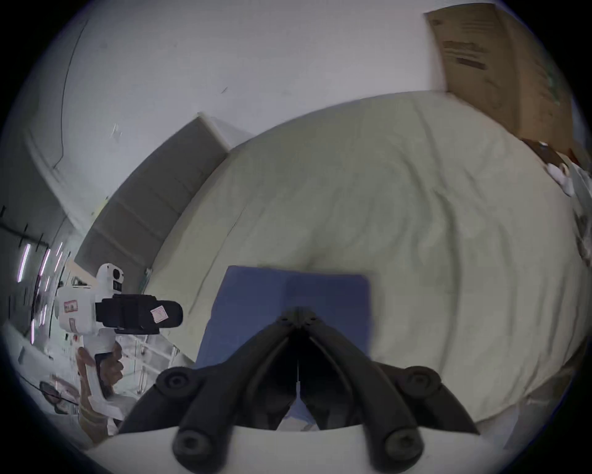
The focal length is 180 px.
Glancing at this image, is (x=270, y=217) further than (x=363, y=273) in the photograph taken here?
Yes

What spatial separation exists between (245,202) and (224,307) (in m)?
0.313

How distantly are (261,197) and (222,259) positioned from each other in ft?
0.661

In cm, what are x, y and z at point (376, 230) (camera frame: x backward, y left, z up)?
(-26.1, -12.8, 1.1)

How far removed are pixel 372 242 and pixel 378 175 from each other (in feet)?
0.540

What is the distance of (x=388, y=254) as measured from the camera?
230 mm

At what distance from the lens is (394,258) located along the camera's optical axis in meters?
0.222

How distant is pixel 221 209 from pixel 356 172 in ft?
1.424

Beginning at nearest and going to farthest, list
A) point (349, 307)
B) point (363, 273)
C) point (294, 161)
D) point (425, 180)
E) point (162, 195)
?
point (349, 307) → point (363, 273) → point (425, 180) → point (294, 161) → point (162, 195)

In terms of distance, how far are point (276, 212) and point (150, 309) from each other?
0.315 meters

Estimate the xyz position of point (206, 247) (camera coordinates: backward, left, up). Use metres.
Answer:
(-0.459, 0.257, -0.028)

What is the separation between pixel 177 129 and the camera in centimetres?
103.0

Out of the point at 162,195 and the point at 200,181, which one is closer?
the point at 162,195

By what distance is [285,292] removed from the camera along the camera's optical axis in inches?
10.16

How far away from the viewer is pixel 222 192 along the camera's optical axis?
0.642 m

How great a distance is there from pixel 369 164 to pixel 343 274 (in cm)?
27.2

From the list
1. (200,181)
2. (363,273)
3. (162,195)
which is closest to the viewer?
(363,273)

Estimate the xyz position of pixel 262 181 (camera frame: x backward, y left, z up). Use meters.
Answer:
(-0.529, 0.105, 0.177)

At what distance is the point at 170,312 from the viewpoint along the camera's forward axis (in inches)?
6.66

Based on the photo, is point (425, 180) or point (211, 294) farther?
point (211, 294)

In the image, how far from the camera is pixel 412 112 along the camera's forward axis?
0.436 meters

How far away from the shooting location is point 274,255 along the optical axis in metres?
0.326

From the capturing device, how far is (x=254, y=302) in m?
0.269
